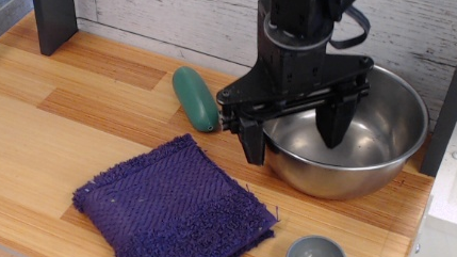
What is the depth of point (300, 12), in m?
0.35
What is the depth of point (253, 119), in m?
0.41
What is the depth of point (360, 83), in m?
0.43
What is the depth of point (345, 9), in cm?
36.6
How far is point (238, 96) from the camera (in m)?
0.41
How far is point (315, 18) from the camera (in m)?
0.36
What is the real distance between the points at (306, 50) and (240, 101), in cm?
6.4
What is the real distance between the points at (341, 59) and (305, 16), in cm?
7.4
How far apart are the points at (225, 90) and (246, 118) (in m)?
0.02
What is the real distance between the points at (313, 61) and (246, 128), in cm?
6.1
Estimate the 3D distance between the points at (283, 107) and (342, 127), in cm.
4.8
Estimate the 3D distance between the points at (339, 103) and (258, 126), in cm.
5.5
